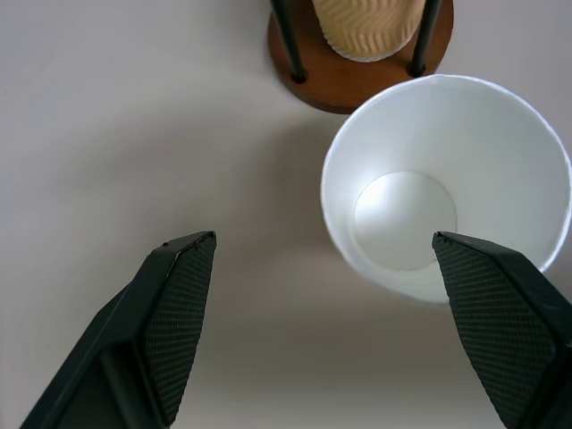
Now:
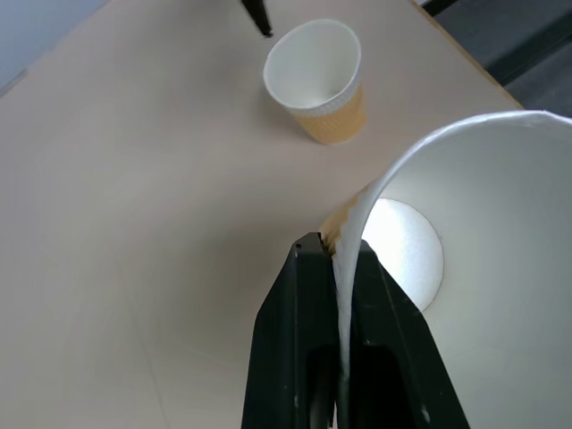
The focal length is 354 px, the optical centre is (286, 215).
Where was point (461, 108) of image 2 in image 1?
out of view
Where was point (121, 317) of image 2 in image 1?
out of view
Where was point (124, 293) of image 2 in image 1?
out of view
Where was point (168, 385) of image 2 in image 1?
[3, 137]
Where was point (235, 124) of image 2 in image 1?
out of view
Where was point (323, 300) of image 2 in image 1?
on the gripper
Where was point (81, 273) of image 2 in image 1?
out of view
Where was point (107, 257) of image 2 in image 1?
out of view
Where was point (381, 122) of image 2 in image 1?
out of view
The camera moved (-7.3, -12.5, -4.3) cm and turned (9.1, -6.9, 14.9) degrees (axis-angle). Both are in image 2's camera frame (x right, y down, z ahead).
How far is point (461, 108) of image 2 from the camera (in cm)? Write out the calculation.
Same point in image 1: out of view, so can't triangulate
Depth by eye ≈ 30.7 cm
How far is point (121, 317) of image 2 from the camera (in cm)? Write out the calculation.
Same point in image 1: out of view, so can't triangulate
Depth by eye ≈ 37.0 cm
